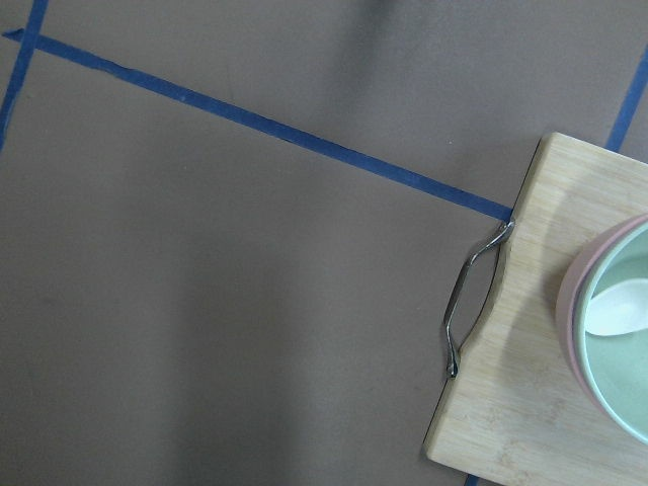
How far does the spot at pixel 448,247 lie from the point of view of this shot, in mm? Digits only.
327

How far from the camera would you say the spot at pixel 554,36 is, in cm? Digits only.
31.4

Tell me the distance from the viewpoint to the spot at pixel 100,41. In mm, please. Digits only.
319

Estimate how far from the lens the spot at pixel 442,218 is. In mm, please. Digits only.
325

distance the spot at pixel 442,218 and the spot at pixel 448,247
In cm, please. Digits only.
2.1

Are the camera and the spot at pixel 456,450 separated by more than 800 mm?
no

